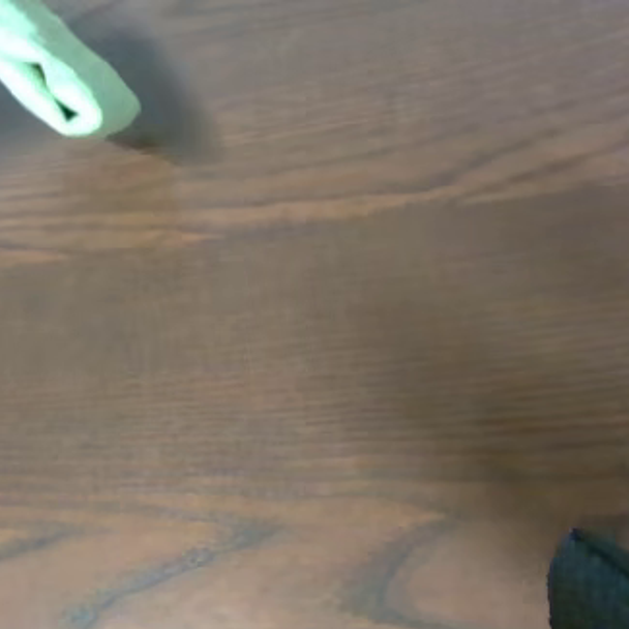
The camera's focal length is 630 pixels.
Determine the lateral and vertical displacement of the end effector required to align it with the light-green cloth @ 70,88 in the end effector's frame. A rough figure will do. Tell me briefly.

The gripper should go 9 centimetres left and 6 centimetres up.

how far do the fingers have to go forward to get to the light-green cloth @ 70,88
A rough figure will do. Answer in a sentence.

Measured along the approach axis, the fingertips are short of the light-green cloth @ 70,88 by 28 centimetres.

